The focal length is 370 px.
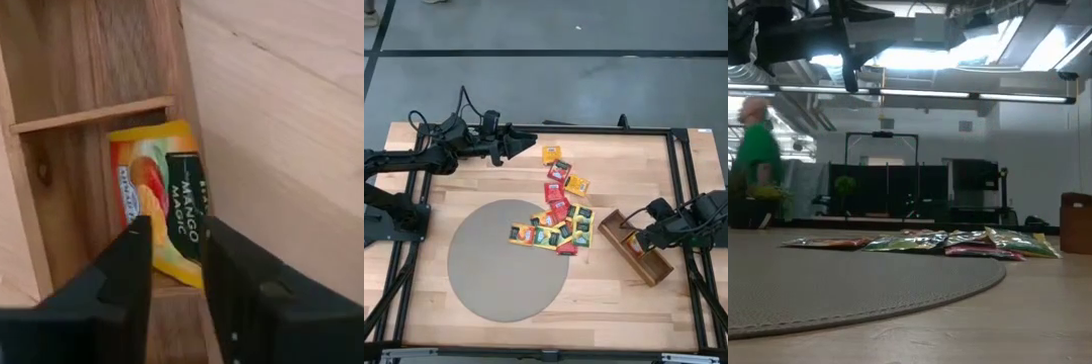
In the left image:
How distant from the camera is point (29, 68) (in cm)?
16.3

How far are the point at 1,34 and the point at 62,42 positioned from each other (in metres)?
0.039

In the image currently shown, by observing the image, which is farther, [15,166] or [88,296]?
[15,166]

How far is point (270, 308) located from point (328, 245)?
0.458 ft

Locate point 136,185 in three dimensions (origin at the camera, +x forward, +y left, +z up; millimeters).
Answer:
(154, 19, -2)

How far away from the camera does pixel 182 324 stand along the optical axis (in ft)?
0.681

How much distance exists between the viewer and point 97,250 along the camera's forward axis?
0.667 feet

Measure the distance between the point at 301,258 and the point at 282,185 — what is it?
3.9 centimetres

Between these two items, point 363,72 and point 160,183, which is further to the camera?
point 363,72

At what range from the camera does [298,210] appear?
19.1cm

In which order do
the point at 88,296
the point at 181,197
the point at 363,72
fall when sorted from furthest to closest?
the point at 363,72, the point at 181,197, the point at 88,296

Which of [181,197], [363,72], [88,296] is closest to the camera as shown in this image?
[88,296]

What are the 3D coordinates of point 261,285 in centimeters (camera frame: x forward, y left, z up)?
(6.9, -1.4, -1.9)

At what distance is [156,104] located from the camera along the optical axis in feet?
0.461

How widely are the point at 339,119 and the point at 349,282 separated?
81mm

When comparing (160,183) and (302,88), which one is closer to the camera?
(160,183)

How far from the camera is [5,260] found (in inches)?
8.56

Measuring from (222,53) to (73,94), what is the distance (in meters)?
0.078

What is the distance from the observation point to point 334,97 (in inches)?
7.05

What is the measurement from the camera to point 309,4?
17.3 cm

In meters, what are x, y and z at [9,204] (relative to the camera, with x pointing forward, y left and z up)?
(0.211, 0.102, -0.013)

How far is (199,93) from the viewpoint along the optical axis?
0.611 feet

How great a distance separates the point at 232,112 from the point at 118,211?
0.079m
